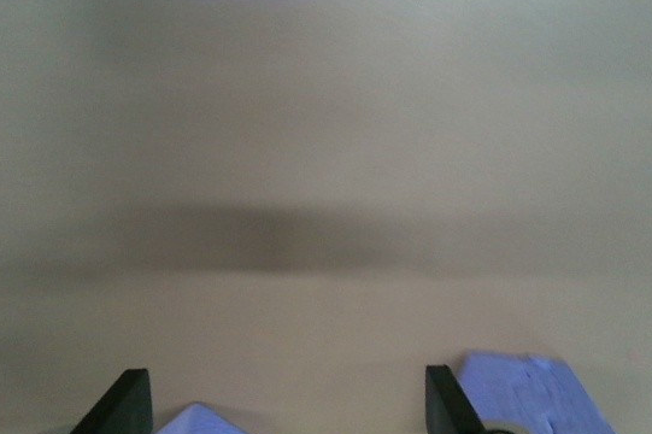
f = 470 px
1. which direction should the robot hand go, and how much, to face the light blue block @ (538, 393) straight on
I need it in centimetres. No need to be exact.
right by 13, then down by 6
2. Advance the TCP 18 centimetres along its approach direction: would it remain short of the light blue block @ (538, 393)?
no
